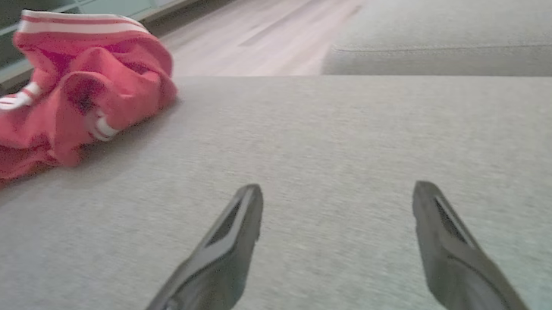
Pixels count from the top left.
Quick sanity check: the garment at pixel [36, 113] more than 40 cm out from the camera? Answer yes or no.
no
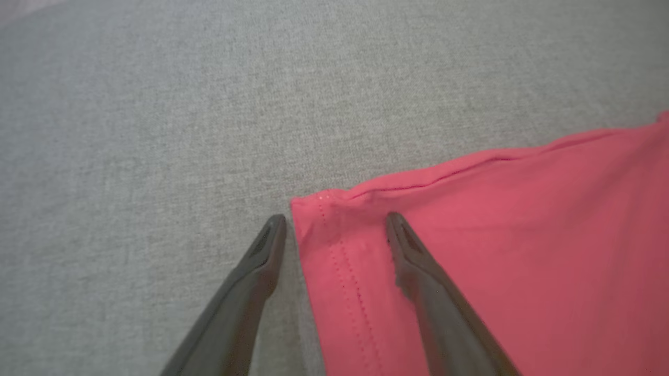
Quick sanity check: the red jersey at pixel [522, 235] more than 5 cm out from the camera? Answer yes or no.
yes
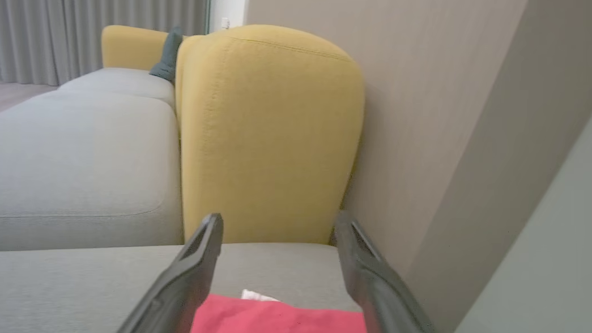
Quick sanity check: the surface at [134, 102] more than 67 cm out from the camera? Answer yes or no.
yes
